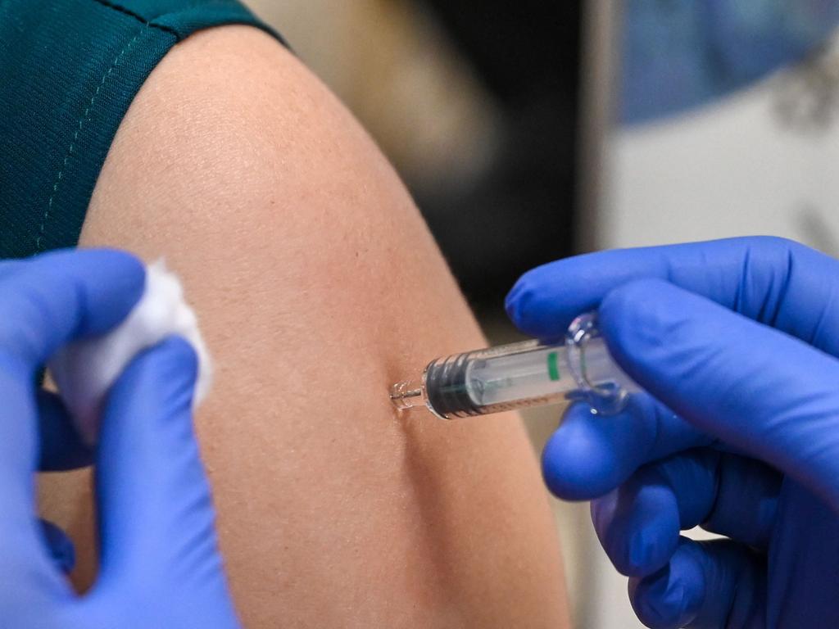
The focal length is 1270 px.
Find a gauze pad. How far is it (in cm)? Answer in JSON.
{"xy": [125, 344], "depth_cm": 24.1}
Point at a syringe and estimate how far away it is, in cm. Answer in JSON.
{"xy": [521, 377], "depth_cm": 28.1}
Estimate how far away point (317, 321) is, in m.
0.280
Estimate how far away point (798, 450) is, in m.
0.262
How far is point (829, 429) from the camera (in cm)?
25.8
